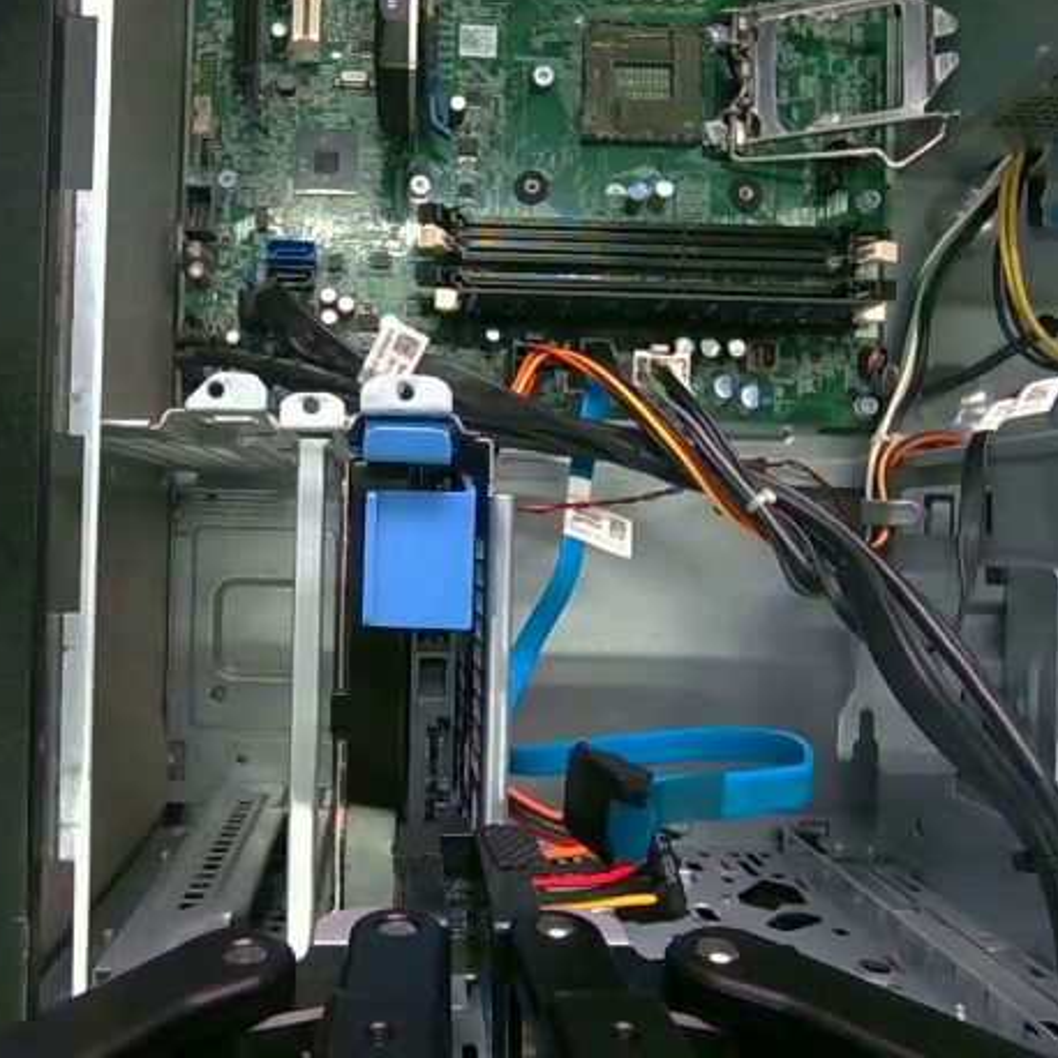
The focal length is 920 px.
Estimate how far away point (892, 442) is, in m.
0.301
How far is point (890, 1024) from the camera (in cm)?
9.0
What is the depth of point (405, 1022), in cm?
8.9
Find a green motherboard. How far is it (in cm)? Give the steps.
Pixel: (569, 82)
Opposite edges: (187, 178), (885, 190)
Apparent size = √((885 - 187)² + (190 - 178)²) = 698 px
True size ≈ 24.4 cm
Depth = focal length × true size / apparent size = 920 × 24.4 / 698 = 32.2 cm
